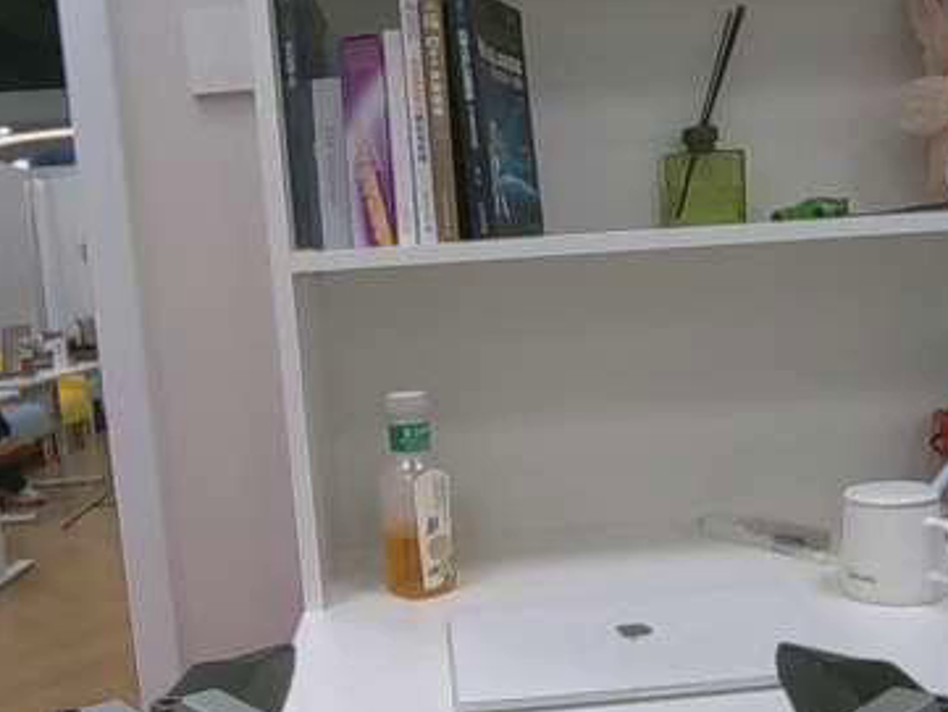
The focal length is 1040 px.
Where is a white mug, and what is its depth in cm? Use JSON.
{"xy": [904, 550], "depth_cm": 90.2}
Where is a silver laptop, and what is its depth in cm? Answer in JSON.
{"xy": [529, 655], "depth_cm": 82.6}
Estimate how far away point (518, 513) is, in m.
1.250
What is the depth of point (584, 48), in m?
1.169
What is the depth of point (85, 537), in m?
4.538
